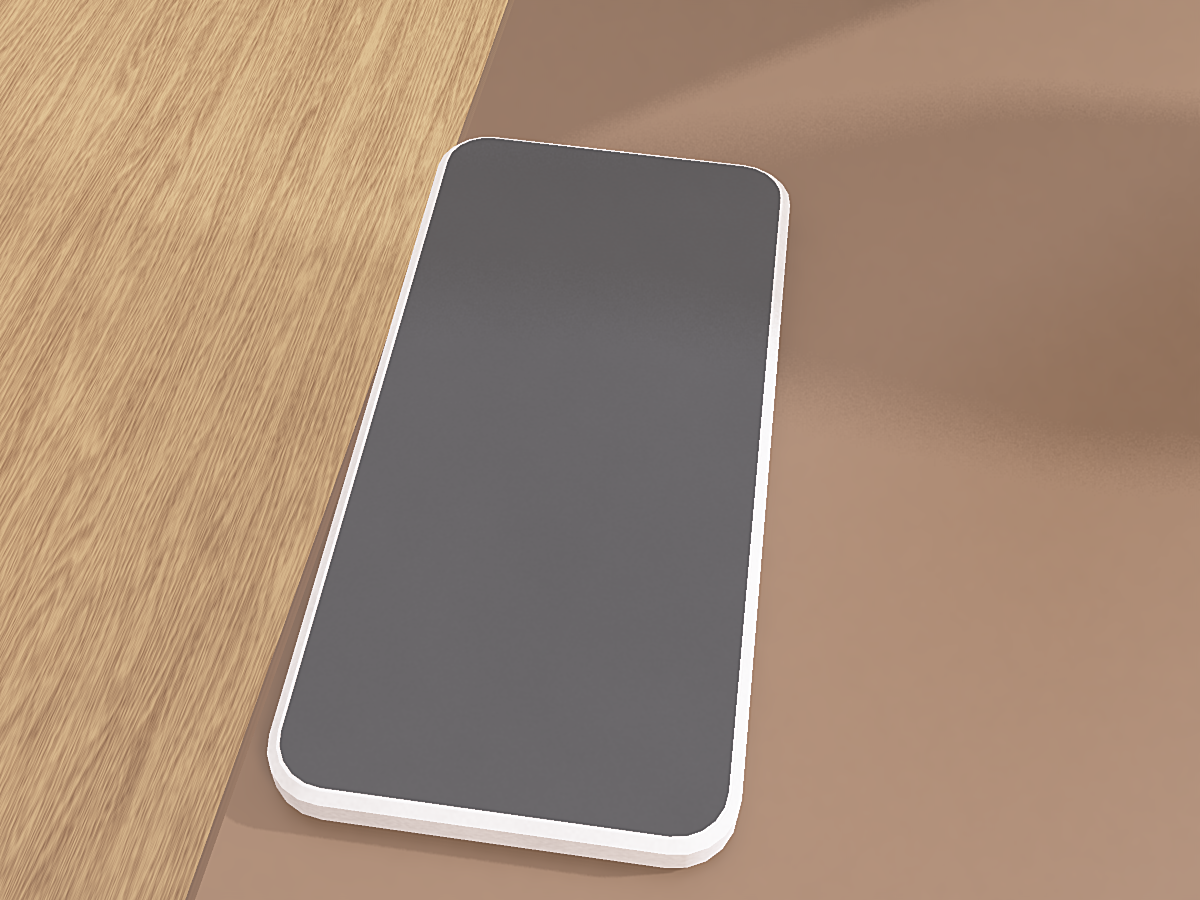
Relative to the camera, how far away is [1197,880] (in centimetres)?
21.4

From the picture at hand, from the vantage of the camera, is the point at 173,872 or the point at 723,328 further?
the point at 173,872

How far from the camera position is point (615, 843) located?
20.8cm

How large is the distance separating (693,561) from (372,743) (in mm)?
58

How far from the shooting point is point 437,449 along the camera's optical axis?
24.7cm

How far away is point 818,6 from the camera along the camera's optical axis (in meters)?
0.337

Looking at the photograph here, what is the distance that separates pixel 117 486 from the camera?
53.96 inches

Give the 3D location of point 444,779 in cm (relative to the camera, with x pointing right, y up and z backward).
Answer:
(-2.2, -4.7, -21.2)

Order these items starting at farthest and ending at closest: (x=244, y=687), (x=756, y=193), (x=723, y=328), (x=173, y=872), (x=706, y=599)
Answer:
(x=244, y=687)
(x=173, y=872)
(x=756, y=193)
(x=723, y=328)
(x=706, y=599)

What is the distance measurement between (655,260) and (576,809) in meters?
0.110

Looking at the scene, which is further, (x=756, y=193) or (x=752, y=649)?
(x=756, y=193)

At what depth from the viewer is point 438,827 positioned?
0.692 ft

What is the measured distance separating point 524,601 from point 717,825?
4.6 centimetres

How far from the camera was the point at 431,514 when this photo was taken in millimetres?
239

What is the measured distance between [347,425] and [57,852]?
46.8cm

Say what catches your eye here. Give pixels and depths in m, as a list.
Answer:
- phone [553,515]: 0.240 m

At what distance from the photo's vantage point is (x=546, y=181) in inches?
11.32

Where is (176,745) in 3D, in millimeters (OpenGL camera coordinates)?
(-349, -244, -1215)
